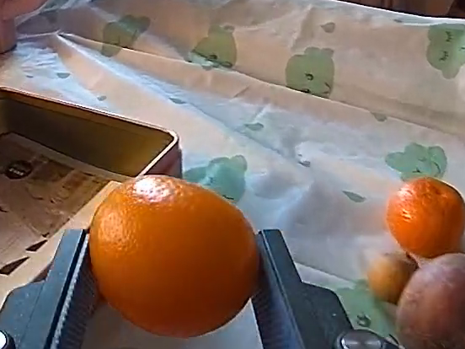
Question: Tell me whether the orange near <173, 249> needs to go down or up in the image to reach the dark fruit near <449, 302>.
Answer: down

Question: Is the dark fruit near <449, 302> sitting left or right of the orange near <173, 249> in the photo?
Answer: right

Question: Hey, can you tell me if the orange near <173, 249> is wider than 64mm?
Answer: nope

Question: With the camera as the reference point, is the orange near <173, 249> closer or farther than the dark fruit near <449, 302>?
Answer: closer

